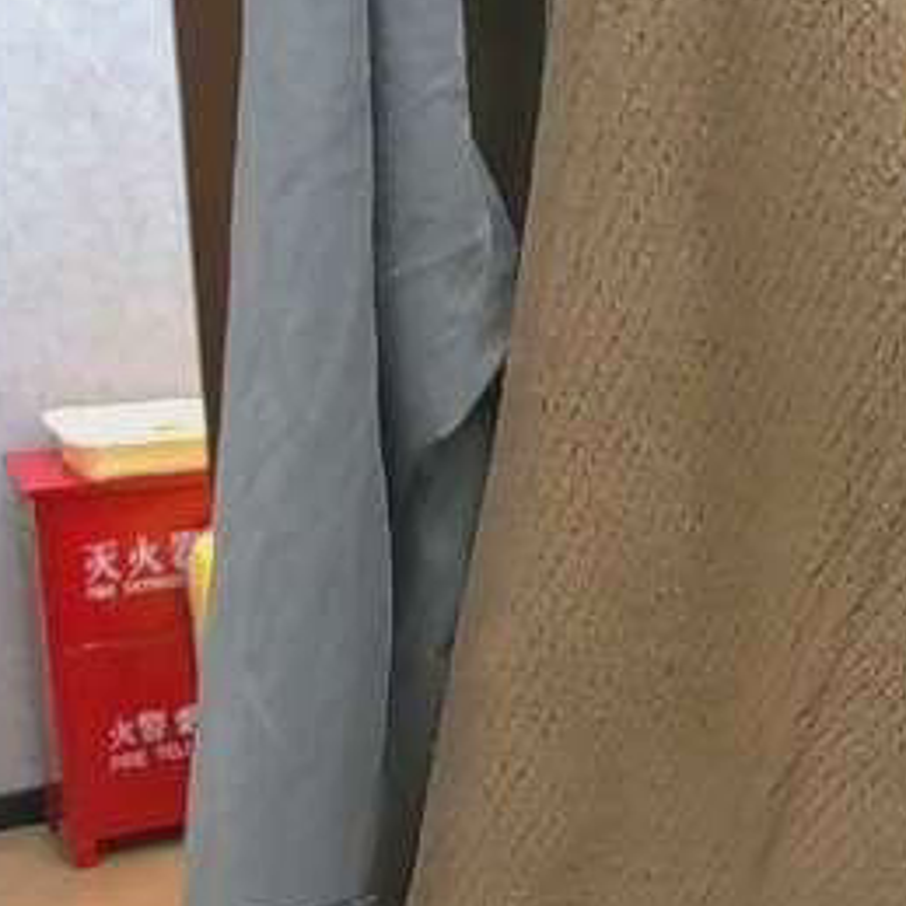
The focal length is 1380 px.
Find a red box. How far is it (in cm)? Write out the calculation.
Pixel: (113, 543)
Edges: (109, 481), (151, 832)
Span in the image = sqrt((151 - 109)^2 + (832 - 481)^2) = 354 px
Actual span: about 52.6 cm
Depth = focal length * actual span / span in the image = 1380 * 52.6 / 354 = 205.1 cm
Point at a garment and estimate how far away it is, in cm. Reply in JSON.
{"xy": [743, 788], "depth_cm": 33.2}
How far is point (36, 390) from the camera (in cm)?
199.7
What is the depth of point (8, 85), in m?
1.873
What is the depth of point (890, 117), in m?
0.299
